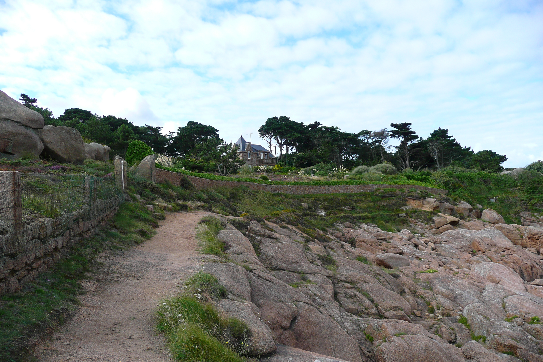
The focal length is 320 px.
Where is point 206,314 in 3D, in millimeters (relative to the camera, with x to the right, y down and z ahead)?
(-838, 1726, 4172)

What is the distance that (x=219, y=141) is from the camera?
106ft

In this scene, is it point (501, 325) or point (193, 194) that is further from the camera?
point (193, 194)

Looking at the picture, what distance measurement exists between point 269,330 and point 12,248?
145 inches

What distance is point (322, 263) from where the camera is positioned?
10.7 metres

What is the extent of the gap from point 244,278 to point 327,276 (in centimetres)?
406

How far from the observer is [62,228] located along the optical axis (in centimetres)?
603

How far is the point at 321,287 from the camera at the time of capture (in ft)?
27.7

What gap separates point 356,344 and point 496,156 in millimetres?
55323

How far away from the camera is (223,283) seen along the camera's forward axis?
18.1ft

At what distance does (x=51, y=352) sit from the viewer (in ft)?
11.1

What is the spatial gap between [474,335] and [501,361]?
3.78 feet

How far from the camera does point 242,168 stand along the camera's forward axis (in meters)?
33.0

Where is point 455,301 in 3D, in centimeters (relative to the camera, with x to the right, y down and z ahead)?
(603, 396, 1057)

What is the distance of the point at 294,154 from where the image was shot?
51.5 metres

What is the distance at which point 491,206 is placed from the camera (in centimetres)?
2955

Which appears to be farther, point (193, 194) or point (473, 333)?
point (193, 194)

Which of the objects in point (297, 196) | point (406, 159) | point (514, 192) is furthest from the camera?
point (406, 159)

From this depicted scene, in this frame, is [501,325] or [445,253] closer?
[501,325]

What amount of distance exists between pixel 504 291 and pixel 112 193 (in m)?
13.8

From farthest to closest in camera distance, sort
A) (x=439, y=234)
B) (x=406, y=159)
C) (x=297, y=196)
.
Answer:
(x=406, y=159) → (x=297, y=196) → (x=439, y=234)

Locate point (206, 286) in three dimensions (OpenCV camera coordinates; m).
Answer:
(-1.01, 1.63, 5.00)

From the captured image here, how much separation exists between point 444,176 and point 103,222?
33.6 metres
